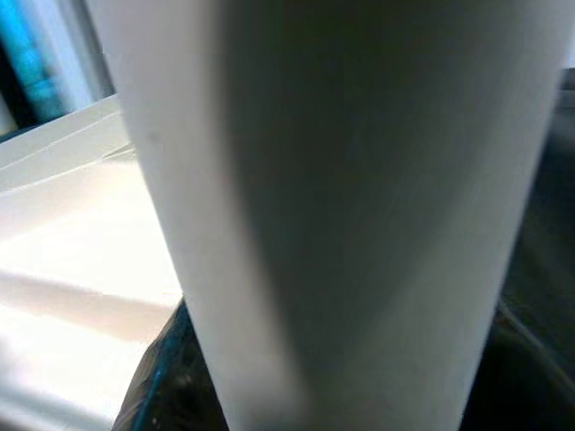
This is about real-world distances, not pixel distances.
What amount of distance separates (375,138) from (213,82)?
18 millimetres

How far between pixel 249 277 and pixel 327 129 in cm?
2.1

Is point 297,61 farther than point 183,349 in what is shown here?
No

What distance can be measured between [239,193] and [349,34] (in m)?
0.02

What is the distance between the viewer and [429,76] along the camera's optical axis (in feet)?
0.13

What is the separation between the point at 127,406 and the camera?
0.06m

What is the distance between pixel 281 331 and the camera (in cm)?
5.1

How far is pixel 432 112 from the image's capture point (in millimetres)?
42

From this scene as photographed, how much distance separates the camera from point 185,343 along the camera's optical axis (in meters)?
0.06

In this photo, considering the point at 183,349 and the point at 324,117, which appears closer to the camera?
the point at 324,117

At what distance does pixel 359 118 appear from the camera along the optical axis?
0.126 ft

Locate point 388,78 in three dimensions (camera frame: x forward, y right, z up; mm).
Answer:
(38, 10, 14)

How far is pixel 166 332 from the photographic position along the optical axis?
0.07 m

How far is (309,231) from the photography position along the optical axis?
0.04m

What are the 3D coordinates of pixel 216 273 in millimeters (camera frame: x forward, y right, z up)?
(51, -9, -8)

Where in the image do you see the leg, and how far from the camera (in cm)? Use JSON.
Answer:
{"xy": [339, 209], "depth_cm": 4.2}

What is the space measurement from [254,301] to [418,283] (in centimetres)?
2.2
